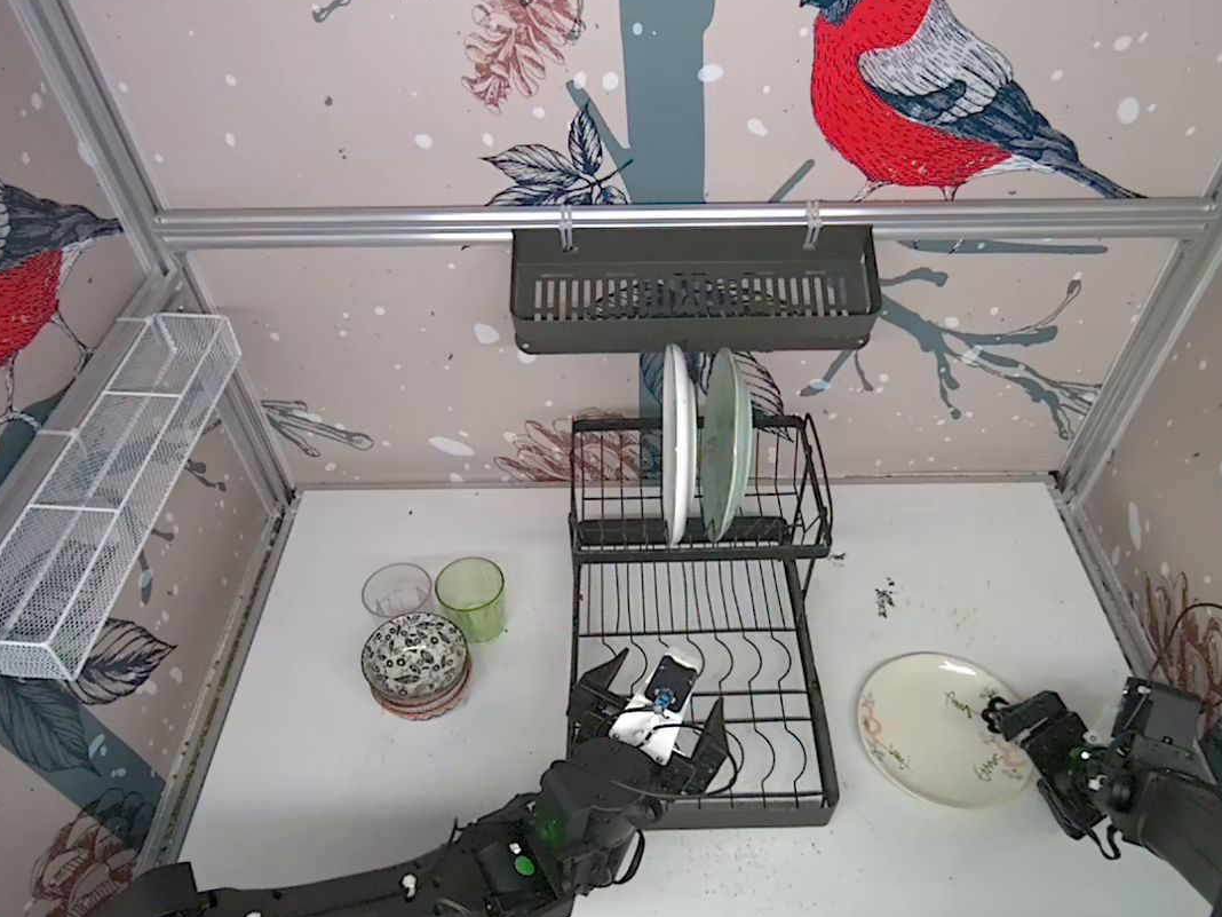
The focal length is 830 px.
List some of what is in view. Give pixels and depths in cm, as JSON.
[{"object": "clear glass tumbler", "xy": [397, 589], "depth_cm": 106.6}, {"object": "pink floral bowl", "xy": [405, 655], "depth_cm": 98.7}, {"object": "blue zigzag patterned bowl", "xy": [443, 712], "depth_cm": 94.5}, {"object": "green glass tumbler", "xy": [470, 587], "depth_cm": 101.9}, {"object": "white plate", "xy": [679, 405], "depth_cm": 75.7}, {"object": "green plate", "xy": [727, 443], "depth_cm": 77.4}]
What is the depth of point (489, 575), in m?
1.036
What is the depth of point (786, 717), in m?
0.965
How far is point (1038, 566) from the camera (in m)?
1.136
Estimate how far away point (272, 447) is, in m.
1.216
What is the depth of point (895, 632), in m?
1.070
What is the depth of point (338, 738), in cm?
97.2
